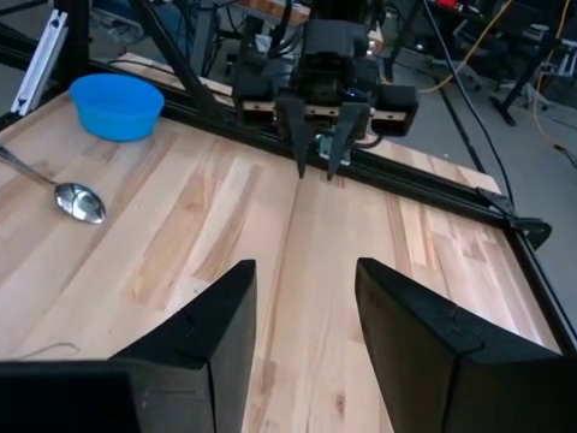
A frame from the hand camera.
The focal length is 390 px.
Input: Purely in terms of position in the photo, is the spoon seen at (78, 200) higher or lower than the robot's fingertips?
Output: higher
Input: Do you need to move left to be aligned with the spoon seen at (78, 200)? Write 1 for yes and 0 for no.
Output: 1
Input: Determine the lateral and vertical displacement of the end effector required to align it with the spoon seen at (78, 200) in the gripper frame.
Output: left by 0.223 m and down by 0.075 m
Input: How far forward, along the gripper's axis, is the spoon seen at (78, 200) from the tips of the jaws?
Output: about 0.297 m
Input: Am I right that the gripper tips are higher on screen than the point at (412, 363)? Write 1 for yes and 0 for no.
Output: 1
